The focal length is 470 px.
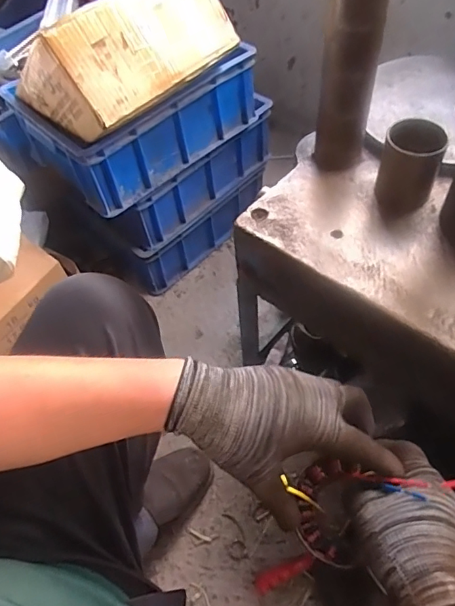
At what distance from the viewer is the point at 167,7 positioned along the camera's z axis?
704 millimetres

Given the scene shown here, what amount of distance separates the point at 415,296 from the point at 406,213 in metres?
0.122

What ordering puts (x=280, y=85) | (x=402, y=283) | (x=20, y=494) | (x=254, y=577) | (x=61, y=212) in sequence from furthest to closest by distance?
1. (x=280, y=85)
2. (x=61, y=212)
3. (x=254, y=577)
4. (x=402, y=283)
5. (x=20, y=494)

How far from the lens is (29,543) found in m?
0.423

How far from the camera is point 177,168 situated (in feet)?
2.947

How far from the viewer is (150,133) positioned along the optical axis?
31.50 inches

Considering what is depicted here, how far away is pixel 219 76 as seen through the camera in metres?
0.838

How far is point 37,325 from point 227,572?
536mm

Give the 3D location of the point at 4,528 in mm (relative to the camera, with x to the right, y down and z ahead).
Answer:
(-199, 201, 425)

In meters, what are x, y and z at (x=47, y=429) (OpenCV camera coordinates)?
(-0.140, 0.099, 0.371)

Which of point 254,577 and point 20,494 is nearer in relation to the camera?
point 20,494

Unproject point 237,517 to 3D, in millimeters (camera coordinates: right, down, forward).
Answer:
(16, 367, 814)

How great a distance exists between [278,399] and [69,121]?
61.3 cm

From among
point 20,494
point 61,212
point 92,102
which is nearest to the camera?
point 20,494

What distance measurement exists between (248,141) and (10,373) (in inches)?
31.51

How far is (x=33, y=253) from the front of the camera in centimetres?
84.2

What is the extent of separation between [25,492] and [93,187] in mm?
511

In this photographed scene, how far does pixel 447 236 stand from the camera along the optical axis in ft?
1.846

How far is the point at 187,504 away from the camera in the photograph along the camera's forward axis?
0.811 meters

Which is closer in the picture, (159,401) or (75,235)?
(159,401)

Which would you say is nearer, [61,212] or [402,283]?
[402,283]

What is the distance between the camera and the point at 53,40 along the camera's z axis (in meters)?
0.638

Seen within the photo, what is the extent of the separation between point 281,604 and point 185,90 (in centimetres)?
84.2
